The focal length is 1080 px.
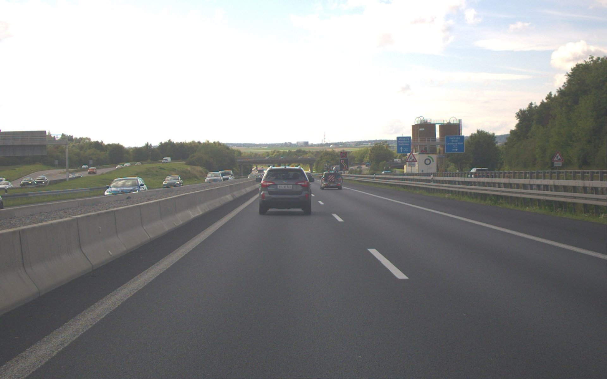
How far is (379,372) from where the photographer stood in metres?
8.22

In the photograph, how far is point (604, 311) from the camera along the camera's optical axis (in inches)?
466

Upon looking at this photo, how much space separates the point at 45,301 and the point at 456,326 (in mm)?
4830

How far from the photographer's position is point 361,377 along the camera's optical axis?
7988mm

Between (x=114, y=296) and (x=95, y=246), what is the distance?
3.82 m

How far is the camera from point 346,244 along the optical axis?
22.8 m

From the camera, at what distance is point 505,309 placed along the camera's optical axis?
11977mm

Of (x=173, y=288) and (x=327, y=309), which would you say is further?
(x=173, y=288)

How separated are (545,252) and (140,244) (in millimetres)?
7650

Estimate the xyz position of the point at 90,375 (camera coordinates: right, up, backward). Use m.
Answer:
(-1.60, -1.43, -8.18)

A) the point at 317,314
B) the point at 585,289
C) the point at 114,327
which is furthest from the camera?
the point at 585,289

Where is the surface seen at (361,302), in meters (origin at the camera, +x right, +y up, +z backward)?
(0.71, -1.36, -12.73)

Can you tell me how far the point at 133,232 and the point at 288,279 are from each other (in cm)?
627

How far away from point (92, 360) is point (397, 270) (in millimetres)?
8522

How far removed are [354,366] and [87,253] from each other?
8.37m

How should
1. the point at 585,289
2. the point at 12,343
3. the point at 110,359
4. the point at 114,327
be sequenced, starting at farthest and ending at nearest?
1. the point at 585,289
2. the point at 114,327
3. the point at 12,343
4. the point at 110,359

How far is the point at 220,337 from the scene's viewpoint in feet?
32.8

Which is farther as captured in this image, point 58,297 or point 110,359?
point 58,297

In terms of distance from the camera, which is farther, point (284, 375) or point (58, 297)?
point (58, 297)

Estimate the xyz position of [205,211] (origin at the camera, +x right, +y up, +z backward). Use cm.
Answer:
(-311, -83, -3492)

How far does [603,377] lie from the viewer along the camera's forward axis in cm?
800

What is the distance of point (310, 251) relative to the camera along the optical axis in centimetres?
2071

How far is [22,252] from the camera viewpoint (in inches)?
496
